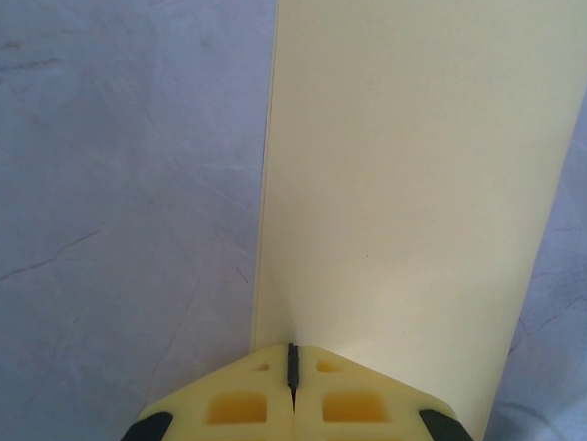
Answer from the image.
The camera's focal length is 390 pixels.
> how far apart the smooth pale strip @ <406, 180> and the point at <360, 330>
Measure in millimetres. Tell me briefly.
I get 41 mm.
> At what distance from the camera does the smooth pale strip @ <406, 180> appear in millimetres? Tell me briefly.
I'd estimate 96 mm.
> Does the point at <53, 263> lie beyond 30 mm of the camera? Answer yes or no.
yes
